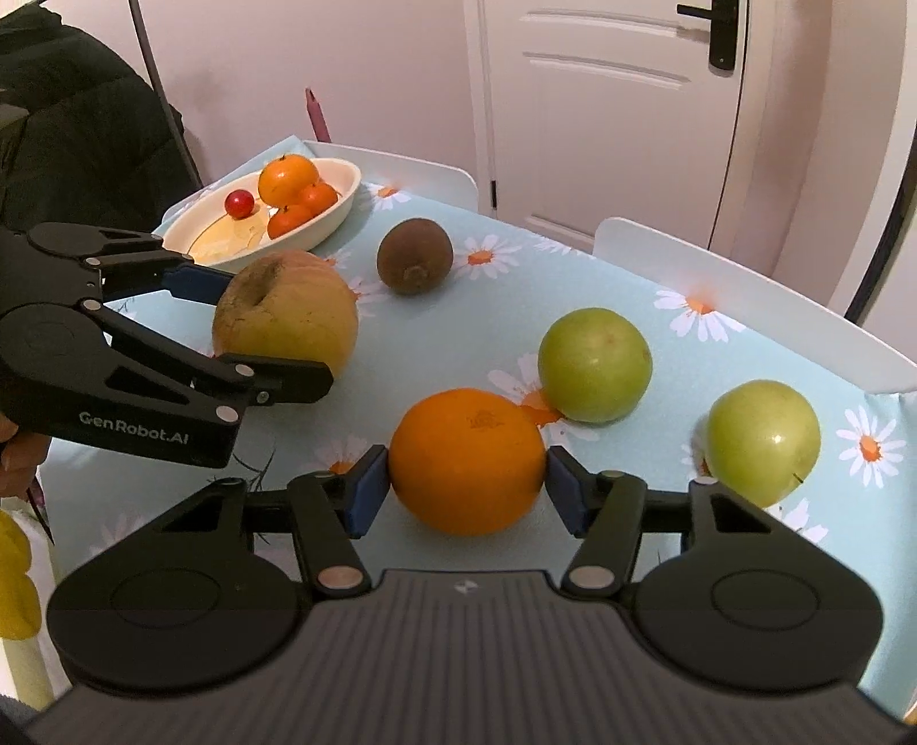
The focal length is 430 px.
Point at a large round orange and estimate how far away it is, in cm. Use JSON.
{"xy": [466, 454], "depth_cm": 12.3}
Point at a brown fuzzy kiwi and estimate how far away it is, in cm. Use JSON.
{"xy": [415, 252], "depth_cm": 25.5}
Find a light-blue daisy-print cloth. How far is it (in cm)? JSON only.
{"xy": [475, 332], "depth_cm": 24.5}
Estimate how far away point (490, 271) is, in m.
0.283
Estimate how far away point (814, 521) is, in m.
0.140
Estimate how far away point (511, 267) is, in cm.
28.3
